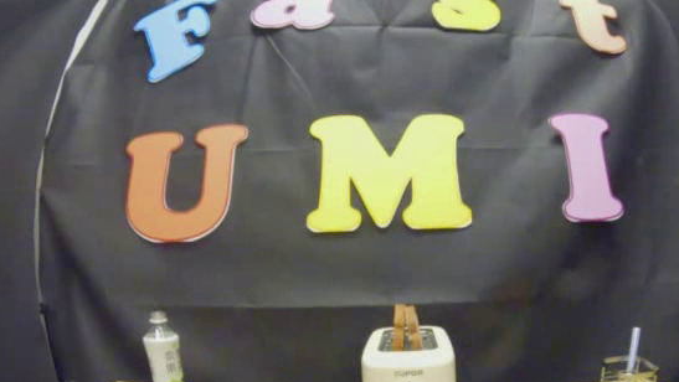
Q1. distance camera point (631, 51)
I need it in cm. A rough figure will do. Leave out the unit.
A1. 84

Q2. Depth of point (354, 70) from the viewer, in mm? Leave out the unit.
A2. 892

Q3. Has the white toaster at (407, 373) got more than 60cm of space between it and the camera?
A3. No

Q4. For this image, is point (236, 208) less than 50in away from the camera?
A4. Yes

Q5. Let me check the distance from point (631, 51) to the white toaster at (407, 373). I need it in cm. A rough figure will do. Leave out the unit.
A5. 110

